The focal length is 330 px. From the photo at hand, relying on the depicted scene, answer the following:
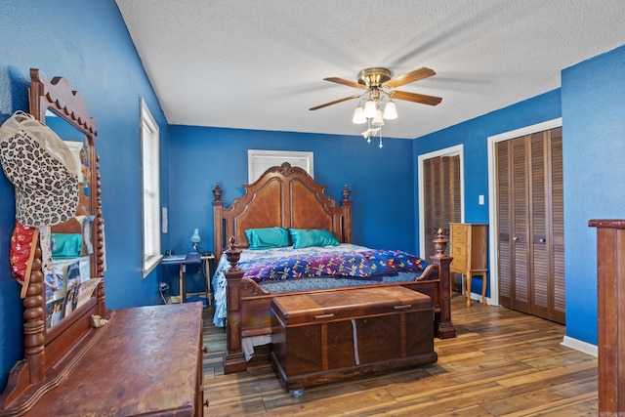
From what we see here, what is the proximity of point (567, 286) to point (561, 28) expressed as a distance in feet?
7.24

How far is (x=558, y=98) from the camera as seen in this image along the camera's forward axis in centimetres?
348

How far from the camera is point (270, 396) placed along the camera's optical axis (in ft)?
7.27

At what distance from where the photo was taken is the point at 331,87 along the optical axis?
337cm

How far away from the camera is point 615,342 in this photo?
1129 millimetres

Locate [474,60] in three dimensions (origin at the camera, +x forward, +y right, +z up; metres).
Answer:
(2.80, 1.36, 1.25)

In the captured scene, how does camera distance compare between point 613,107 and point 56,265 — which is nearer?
point 56,265

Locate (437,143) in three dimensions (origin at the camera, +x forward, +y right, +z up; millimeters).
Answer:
(5281, 1977, 1039)

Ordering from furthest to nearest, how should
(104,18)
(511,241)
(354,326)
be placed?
(511,241)
(354,326)
(104,18)

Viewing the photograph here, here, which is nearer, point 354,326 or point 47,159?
point 47,159

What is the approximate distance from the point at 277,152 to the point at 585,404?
4.31 meters

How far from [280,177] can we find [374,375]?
3097 millimetres

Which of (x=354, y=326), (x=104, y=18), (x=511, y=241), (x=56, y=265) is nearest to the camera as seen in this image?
(x=56, y=265)

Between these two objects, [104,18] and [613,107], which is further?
[613,107]

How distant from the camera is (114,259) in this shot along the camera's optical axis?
1.86 m

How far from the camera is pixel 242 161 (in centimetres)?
496

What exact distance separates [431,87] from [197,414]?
339cm

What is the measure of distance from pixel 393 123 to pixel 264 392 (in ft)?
12.6

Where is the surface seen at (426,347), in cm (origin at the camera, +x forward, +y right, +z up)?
(258, 88, -107)

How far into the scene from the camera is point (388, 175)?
5688mm

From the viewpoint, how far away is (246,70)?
295cm

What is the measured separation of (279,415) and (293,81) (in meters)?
2.74

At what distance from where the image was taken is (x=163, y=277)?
4.02m
